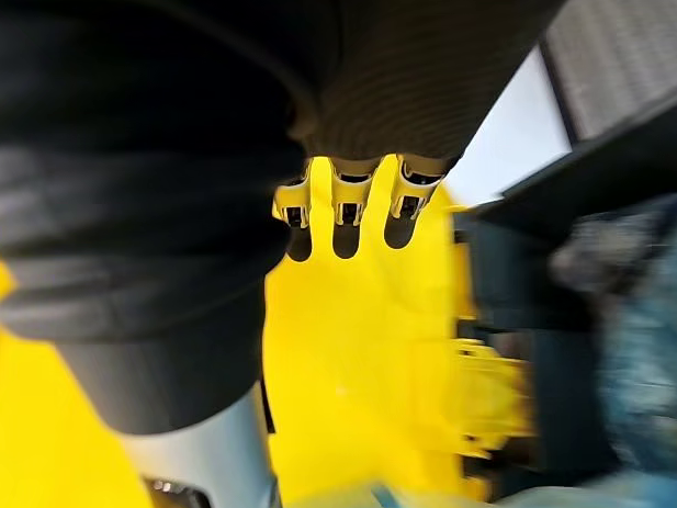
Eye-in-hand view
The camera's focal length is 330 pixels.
Q1. camera distance: point [553, 109] less than point [193, 395]? Yes or no?
A1. no

Q2. Give the depth of point [590, 45] relative to the camera.
A2. It's 25 inches away.

Q3. Point [352, 105] is how far from the camera?
A3. Around 3 inches.

Q4. Depth reading at point [431, 144]?
A4. Close to 3 inches.

Q5. In this picture, how far from the camera is point [239, 41]?
A5. That's 2 inches.

Q6. Taking 3.1 inches as the threshold, is point [98, 159] beyond it from the camera? Yes or no?
A6. no

